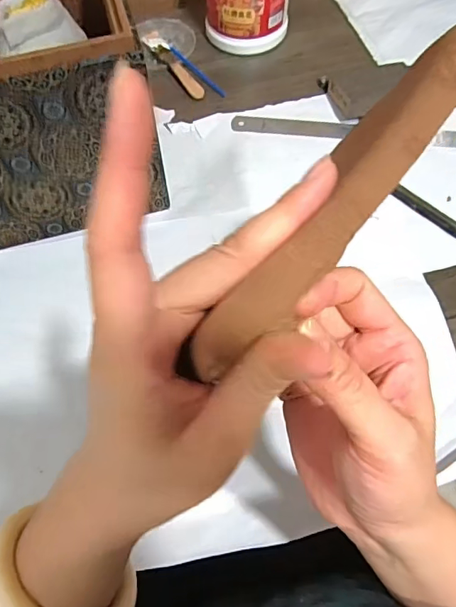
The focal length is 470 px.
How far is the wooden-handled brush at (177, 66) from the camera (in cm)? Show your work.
Edges: (147, 35), (203, 98)
Real size across the view ≈ 11.5 cm
Size in pixels = sqrt((203 - 147)^2 + (98 - 35)^2) = 84 px
Depth = focal length * real size / size in pixels = 470 * 11.5 / 84 = 64.3 cm
